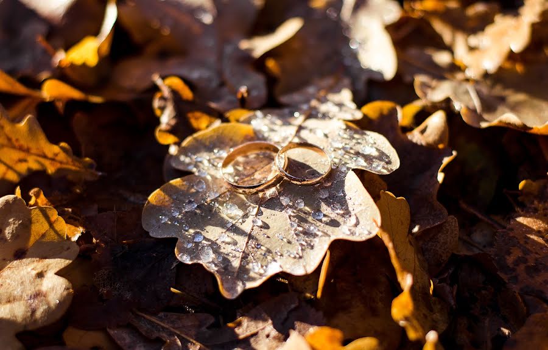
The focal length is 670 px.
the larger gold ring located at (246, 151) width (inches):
0.8
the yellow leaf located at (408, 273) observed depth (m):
0.192
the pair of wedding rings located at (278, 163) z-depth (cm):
22.4
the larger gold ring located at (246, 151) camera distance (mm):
237
